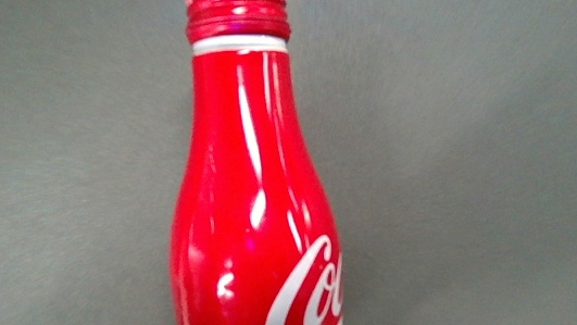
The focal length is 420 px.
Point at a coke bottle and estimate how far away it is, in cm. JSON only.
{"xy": [254, 261], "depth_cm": 10.0}
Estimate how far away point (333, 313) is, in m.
0.115
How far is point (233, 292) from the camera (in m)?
0.101
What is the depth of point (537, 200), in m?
0.192
